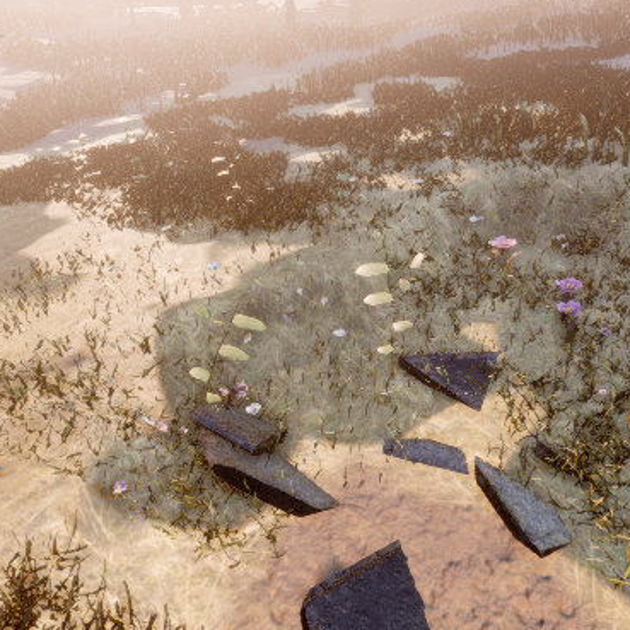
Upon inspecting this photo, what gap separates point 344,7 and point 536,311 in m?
72.6

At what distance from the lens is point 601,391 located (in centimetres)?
744

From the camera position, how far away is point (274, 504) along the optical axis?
255 inches

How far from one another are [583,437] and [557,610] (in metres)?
2.33

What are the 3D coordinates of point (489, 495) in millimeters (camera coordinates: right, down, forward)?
(1912, 1962, 6402)

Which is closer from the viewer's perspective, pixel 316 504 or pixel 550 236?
pixel 316 504

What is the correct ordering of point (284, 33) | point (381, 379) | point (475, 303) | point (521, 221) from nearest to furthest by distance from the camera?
1. point (381, 379)
2. point (475, 303)
3. point (521, 221)
4. point (284, 33)

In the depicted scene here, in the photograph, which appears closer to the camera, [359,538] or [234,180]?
[359,538]

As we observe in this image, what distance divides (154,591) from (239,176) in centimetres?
1099

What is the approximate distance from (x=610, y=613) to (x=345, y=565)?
241 centimetres

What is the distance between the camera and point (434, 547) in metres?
6.04

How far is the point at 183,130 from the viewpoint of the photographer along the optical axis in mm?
21612

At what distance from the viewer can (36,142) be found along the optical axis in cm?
2274

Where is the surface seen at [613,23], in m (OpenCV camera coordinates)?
(17.39, -17.15, 31.19)

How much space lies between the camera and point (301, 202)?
1180cm

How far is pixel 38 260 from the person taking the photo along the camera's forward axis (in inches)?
460

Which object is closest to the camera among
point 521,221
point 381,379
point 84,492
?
point 84,492

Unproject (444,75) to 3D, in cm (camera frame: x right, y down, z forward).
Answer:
(609, -1137, 2510)

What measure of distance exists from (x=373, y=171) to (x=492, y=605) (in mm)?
10476

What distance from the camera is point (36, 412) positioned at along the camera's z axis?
762cm

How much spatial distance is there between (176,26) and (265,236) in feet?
168

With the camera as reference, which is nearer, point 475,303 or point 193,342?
point 193,342

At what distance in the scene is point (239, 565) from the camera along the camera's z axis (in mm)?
6061
